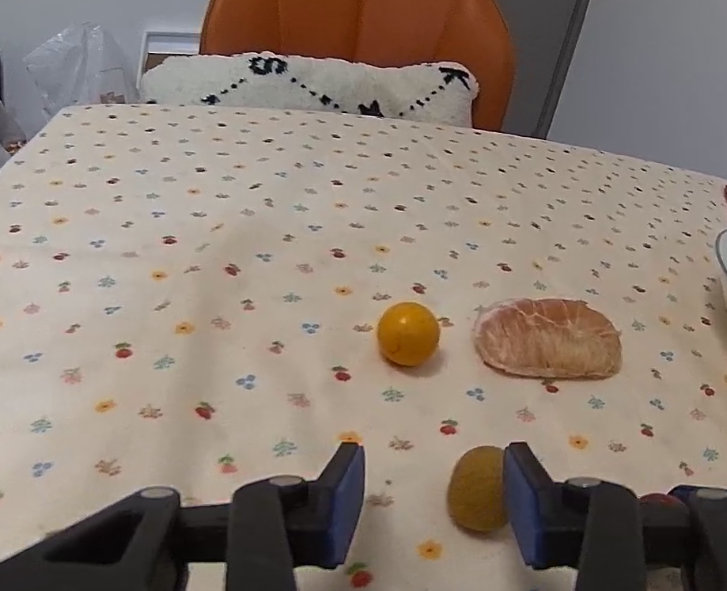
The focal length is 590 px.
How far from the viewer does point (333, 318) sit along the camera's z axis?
25.3 cm

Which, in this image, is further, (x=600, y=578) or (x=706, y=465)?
(x=706, y=465)

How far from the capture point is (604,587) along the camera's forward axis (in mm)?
64

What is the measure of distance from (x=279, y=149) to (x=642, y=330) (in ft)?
0.860

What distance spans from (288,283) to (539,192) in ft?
0.747

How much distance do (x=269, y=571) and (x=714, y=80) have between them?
1508 millimetres

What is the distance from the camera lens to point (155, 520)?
0.089 meters

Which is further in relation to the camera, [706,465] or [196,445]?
[706,465]

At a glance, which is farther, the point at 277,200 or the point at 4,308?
the point at 277,200

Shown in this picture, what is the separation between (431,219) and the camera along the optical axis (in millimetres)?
347

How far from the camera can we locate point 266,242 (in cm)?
29.5

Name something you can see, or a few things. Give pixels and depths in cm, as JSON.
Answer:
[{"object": "brownish round fruit", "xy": [478, 489], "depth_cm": 16.6}]

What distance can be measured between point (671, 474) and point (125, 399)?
0.208 meters

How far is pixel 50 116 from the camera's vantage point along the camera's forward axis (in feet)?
4.762

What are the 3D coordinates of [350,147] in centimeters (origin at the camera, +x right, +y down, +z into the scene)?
(-1.1, -10.8, 42.2)

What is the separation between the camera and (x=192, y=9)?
1.572 metres

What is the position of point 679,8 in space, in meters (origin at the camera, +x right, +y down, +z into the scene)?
(0.823, -0.792, 1.284)

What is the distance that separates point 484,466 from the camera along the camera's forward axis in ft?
0.559
